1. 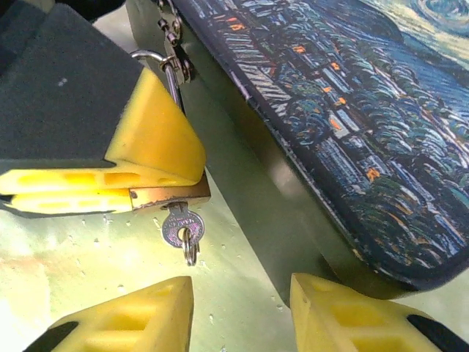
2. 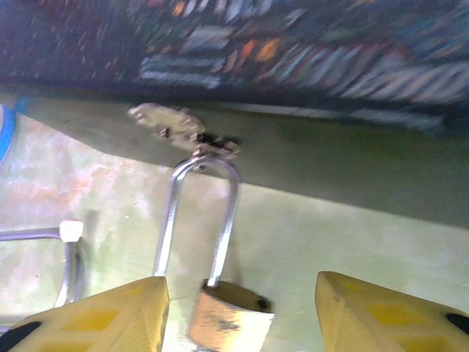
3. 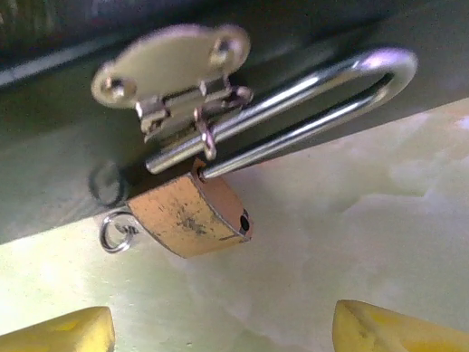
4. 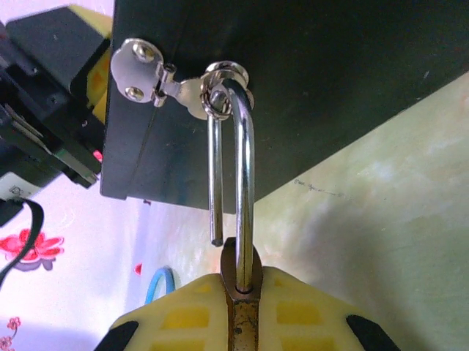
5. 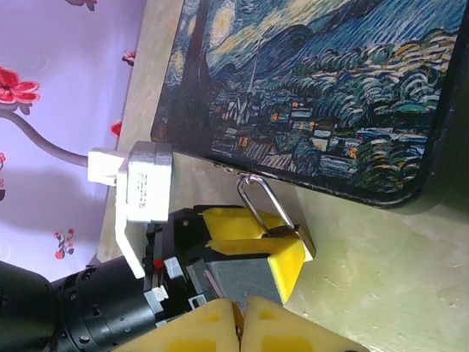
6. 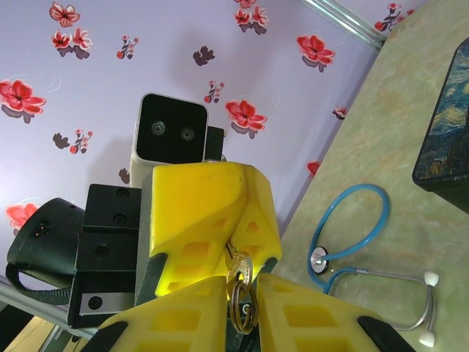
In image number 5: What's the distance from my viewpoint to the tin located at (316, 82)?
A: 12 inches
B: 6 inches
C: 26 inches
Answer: B
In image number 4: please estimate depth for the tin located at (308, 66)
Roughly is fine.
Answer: 3 inches
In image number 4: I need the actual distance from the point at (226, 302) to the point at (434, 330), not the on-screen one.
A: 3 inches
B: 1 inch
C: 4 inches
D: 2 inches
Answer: D
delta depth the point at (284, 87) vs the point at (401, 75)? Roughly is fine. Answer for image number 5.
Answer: 2 inches
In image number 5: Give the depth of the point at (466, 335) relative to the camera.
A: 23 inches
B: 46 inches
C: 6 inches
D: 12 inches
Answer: C
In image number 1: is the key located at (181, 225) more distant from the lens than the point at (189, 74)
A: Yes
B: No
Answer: B
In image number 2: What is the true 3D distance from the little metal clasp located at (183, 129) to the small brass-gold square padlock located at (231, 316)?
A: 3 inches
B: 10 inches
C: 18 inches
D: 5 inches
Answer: A
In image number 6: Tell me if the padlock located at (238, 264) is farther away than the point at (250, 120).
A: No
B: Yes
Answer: A
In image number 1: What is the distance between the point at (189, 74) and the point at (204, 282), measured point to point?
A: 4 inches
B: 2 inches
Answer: A
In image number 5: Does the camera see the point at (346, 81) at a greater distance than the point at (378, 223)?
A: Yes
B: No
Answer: B
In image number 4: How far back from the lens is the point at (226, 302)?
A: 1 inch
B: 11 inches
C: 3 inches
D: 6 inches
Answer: C
